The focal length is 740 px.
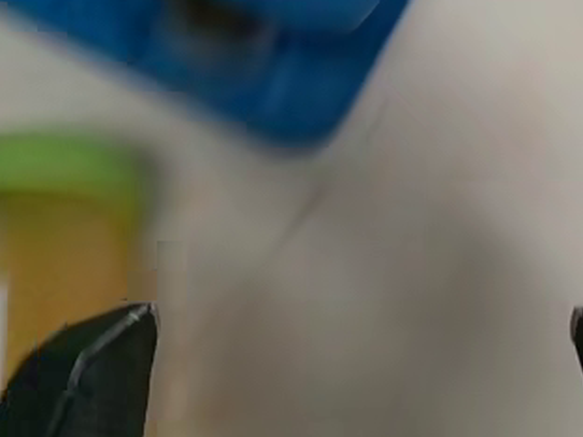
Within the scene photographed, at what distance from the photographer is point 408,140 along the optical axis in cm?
19.2

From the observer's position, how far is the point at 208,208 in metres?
0.177

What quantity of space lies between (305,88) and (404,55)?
37 millimetres

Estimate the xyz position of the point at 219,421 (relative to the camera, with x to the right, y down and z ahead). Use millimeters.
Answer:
(-15, 43, 154)

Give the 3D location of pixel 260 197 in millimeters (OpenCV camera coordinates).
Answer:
(-7, -5, 181)

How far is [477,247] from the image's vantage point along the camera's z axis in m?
0.179

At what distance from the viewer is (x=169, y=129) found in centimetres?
18.5

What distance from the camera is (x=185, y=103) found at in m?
0.187

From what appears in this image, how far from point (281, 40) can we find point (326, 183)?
3.6cm

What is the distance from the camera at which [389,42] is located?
0.662ft

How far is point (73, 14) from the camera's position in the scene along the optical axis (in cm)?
17.8

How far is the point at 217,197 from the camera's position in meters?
0.179

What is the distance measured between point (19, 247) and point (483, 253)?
0.105 m

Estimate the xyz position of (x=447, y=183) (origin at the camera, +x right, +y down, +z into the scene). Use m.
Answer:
(0.039, -0.009, 0.187)

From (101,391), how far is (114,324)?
0.011 meters

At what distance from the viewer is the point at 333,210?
18.1 cm

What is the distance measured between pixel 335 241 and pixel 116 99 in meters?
0.065

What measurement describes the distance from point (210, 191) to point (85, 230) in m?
0.040
